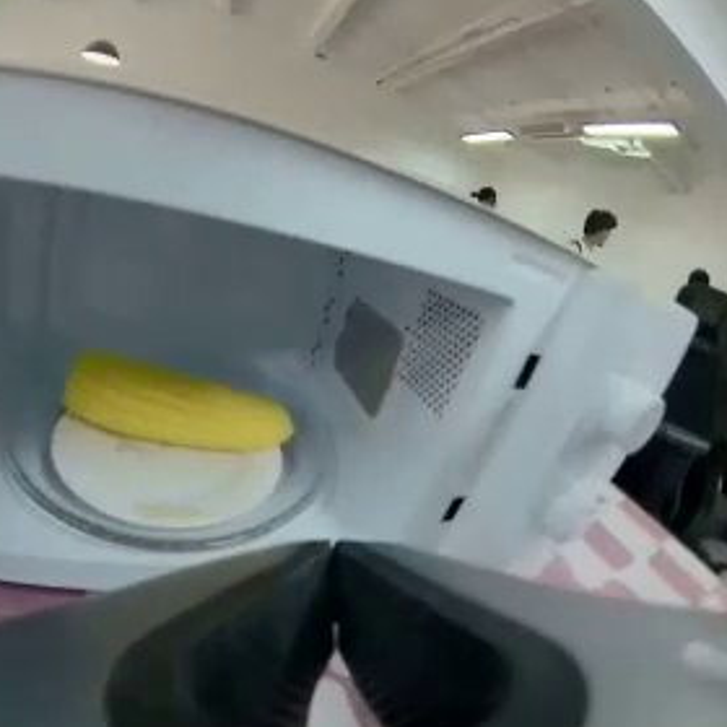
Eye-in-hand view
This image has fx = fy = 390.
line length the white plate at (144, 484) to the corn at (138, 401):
5 centimetres
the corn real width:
5 centimetres
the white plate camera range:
21 centimetres
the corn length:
15 centimetres
